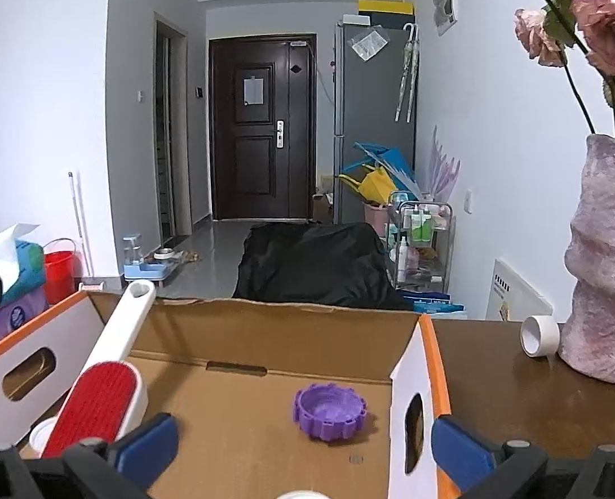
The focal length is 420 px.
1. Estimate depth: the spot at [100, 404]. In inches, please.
9.4 in
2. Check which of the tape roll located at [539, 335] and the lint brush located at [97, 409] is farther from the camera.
The tape roll
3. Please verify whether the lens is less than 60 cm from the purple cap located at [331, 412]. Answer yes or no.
Yes
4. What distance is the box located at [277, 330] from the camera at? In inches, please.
14.1 in
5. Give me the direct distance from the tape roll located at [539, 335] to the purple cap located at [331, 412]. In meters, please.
0.248 m
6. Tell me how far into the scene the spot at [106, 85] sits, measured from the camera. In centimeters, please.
236.4 cm
